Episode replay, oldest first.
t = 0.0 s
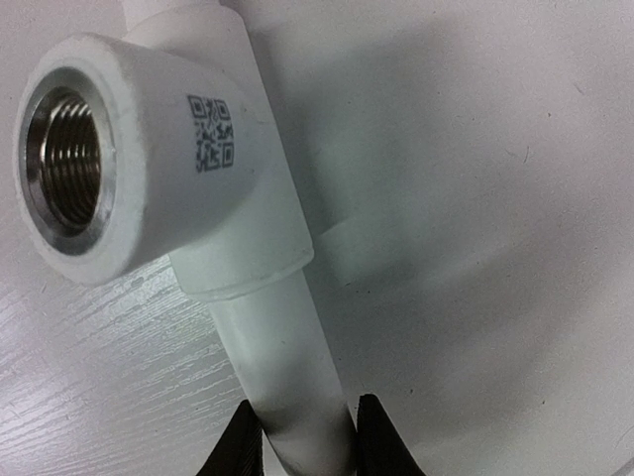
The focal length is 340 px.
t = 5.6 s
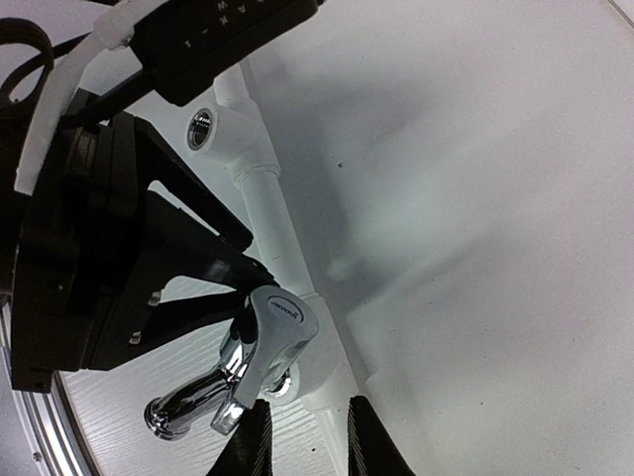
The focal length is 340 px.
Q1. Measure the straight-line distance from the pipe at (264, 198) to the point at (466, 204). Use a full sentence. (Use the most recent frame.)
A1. Taking depth into account, the pipe at (264, 198) and the point at (466, 204) are 13.4 centimeters apart.

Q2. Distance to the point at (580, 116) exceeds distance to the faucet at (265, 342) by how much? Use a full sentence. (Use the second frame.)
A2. The range offset of the point at (580, 116) beyond the faucet at (265, 342) is 8.3 centimeters.

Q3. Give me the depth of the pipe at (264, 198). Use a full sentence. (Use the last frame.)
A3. The z-distance from the camera to the pipe at (264, 198) is 21.9 centimeters.

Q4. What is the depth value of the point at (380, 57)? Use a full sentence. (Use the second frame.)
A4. From the lens, the point at (380, 57) is about 25.0 centimeters away.

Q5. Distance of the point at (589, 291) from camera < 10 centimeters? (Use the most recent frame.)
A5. No.

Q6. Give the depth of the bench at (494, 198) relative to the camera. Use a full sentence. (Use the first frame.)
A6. The z-distance from the camera to the bench at (494, 198) is 10.3 centimeters.

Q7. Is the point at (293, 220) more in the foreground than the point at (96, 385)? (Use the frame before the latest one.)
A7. Yes.

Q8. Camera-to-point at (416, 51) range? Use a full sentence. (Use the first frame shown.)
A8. The distance from the camera to the point at (416, 51) comes out to 9.4 centimeters.

